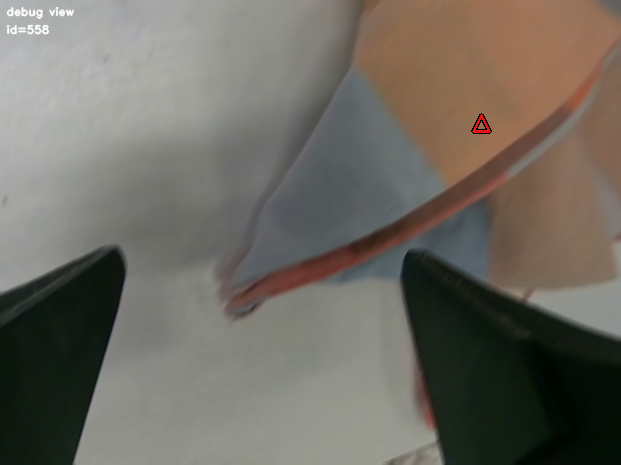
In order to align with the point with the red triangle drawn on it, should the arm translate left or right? Right.
